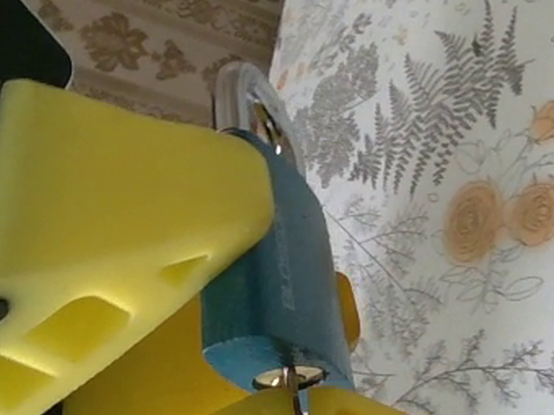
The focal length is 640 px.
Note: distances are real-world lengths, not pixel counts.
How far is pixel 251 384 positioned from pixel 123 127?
4.1 centimetres

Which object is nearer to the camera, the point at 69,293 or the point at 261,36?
the point at 69,293

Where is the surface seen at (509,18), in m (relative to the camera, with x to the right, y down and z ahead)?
(0.114, -0.092, 0.304)

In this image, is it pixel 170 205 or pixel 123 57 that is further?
pixel 123 57

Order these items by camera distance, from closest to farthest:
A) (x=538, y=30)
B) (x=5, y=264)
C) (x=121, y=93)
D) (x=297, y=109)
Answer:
(x=5, y=264), (x=538, y=30), (x=297, y=109), (x=121, y=93)

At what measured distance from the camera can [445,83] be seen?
34.1cm

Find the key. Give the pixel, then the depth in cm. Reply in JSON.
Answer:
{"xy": [295, 414], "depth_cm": 8.2}

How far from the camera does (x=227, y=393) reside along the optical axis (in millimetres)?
112

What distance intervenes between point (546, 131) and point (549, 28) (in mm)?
50

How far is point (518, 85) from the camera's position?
28.5cm

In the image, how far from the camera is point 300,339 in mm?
85

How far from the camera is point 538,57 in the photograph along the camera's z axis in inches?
10.88

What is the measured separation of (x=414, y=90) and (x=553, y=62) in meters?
0.11

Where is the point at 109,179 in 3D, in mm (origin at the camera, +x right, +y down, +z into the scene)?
(-21, -4, 82)

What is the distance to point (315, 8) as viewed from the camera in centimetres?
57.7

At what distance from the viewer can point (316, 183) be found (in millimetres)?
470

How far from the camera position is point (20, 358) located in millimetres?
80

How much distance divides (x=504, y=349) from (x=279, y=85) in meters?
0.41
